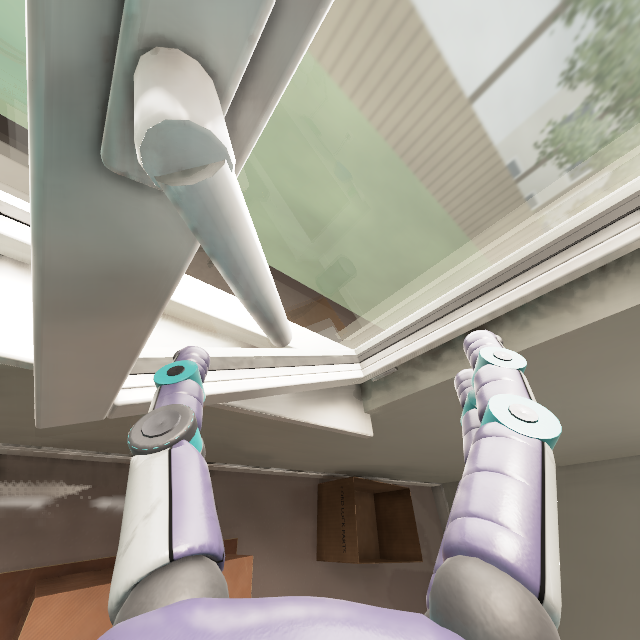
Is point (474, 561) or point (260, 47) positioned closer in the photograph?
point (474, 561)

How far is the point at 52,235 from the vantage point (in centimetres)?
10.7

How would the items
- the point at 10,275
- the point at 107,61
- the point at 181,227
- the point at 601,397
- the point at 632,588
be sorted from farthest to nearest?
the point at 632,588, the point at 601,397, the point at 10,275, the point at 181,227, the point at 107,61

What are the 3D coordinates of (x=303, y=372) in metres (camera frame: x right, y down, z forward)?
(-0.033, 0.105, 0.515)

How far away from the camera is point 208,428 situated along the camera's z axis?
77.9cm

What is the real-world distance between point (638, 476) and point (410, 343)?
1991mm

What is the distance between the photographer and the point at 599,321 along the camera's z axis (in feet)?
1.394

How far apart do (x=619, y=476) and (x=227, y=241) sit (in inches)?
96.37

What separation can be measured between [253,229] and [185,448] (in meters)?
0.066

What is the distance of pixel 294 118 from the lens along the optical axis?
161.5 cm

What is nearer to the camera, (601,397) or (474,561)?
(474,561)

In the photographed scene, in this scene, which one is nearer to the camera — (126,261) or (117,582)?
(117,582)

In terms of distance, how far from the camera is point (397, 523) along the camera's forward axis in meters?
1.568

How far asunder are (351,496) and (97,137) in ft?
5.230

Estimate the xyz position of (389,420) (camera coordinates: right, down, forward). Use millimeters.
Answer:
(214, 309, 789)

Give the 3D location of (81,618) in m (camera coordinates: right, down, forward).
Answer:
(-0.517, 0.647, 0.557)

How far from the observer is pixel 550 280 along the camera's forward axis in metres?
0.411

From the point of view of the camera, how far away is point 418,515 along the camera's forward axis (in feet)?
6.409

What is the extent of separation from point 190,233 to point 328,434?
2.879 feet

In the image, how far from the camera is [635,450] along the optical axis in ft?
4.435

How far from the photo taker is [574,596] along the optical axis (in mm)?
1453

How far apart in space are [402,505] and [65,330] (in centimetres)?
195.0

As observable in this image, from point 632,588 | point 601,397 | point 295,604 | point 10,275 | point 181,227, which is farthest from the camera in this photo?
point 632,588
